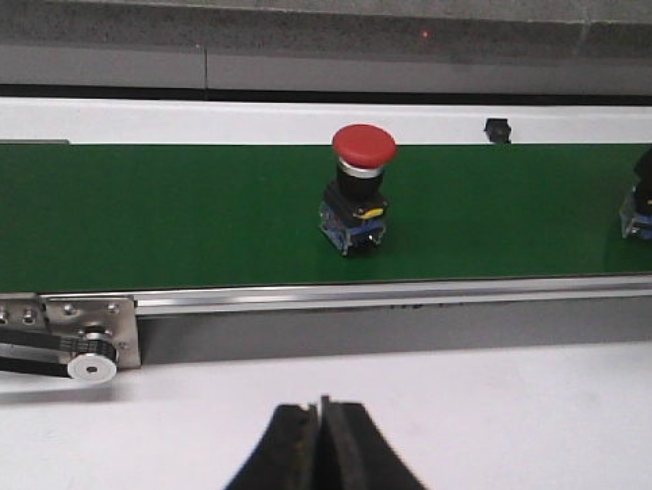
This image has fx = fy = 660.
| the red button at (364, 145) width estimate | 3.6 cm |
| distance from camera to the red button at (364, 145) | 38.2 cm |
